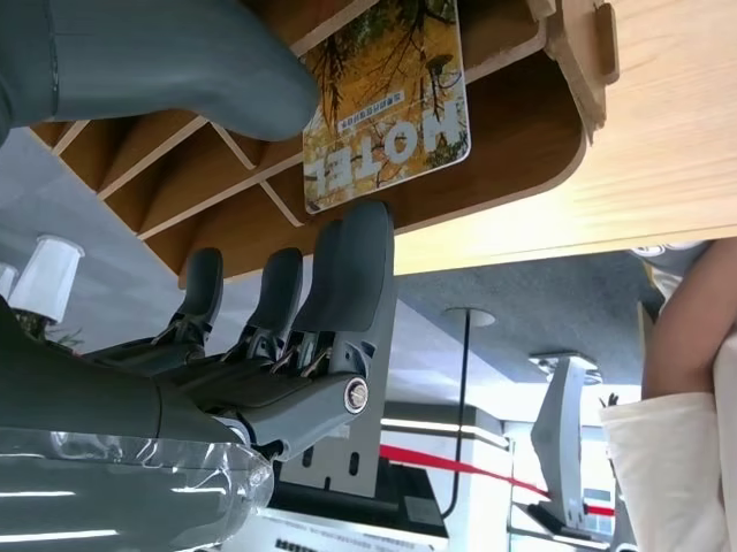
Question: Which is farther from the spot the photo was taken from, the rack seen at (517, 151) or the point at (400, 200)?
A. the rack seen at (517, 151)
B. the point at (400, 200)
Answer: B.

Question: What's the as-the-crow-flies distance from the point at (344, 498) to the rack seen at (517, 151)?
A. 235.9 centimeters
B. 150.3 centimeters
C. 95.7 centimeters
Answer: C.

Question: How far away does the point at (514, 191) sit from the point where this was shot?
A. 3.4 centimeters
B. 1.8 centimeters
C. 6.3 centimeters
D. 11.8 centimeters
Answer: D.

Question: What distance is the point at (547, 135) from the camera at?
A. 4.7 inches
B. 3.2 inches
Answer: A.

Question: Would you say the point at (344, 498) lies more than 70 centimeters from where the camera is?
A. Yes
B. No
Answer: A.

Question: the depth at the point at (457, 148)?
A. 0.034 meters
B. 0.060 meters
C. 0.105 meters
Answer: C.

